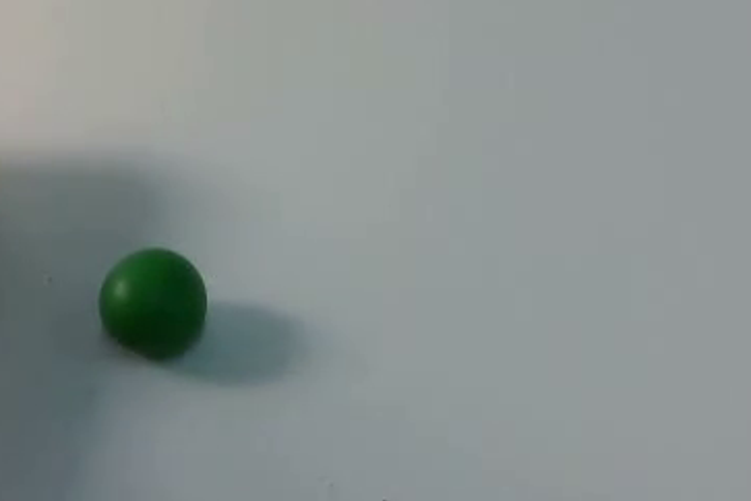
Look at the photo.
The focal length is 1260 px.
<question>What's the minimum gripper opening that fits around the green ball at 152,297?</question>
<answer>approximately 1.7 in</answer>
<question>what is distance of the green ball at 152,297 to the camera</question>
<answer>approximately 19.7 in</answer>
